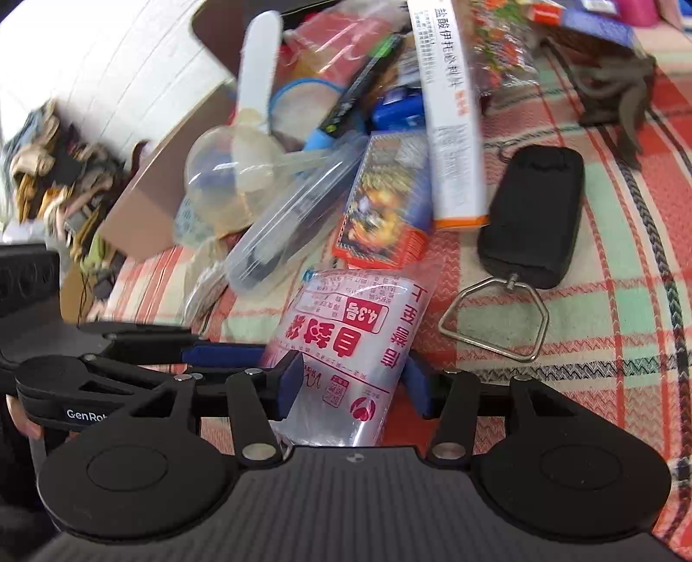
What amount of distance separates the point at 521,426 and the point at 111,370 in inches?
6.16

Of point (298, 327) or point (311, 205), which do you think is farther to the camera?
point (311, 205)

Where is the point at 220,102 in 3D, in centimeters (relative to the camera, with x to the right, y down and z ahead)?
(-22.4, -29.4, 44.6)

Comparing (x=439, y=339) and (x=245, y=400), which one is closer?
(x=245, y=400)

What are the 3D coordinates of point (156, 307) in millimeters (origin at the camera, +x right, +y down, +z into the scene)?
(-284, 39, 399)

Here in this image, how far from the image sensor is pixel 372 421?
0.12 metres

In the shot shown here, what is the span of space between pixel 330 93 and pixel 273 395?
230mm

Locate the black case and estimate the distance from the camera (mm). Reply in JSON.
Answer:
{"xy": [534, 225], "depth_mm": 139}

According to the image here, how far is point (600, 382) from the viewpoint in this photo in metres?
0.10

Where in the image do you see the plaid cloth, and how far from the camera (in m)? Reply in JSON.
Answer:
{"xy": [606, 276], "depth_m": 0.120}

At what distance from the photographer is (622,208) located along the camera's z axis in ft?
0.42

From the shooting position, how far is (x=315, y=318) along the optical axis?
0.15 metres

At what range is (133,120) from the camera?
54.9cm

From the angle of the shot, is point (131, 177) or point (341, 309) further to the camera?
point (131, 177)

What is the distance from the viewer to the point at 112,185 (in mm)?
621

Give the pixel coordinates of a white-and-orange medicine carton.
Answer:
(454, 126)

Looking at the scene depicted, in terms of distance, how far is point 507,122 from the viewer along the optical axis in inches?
8.00

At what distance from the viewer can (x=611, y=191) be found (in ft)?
0.44

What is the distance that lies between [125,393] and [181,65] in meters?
0.59

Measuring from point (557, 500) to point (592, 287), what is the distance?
0.12 metres
